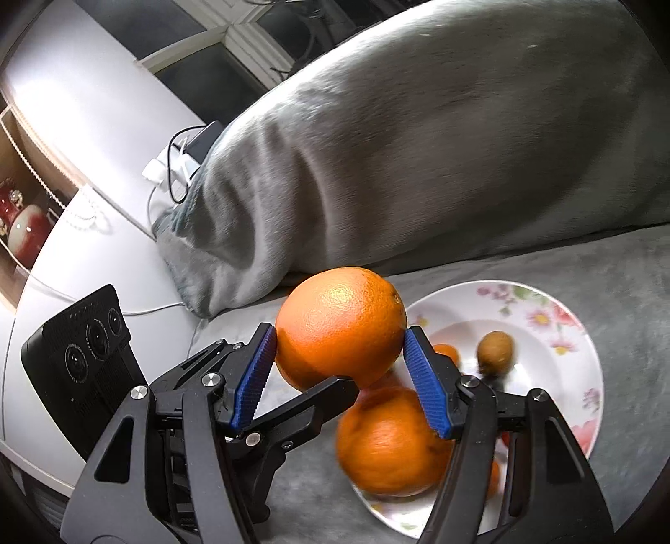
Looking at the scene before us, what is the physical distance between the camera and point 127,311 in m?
0.369

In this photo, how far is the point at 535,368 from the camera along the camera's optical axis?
0.118m

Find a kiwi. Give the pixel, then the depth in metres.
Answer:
(496, 347), 0.131 metres

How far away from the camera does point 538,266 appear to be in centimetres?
16.2

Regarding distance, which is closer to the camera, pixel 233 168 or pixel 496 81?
pixel 496 81

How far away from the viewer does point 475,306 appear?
6.36 inches

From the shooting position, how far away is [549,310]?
4.65 inches

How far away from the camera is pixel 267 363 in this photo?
4.00 inches

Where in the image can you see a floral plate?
(557, 335)

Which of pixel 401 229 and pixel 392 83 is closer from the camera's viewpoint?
pixel 392 83

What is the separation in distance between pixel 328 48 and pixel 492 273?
0.949m

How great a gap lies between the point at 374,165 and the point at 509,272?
14.0cm

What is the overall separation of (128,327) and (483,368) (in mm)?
549

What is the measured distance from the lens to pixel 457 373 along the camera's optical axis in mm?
77

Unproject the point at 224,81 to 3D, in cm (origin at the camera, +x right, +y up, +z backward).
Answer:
(-41.0, 66.3, -69.3)

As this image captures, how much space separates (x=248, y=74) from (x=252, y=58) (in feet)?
0.214

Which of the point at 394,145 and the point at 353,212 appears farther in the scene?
the point at 353,212

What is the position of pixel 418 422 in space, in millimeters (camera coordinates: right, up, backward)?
(42, -82, -112)

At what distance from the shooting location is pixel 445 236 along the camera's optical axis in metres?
0.195
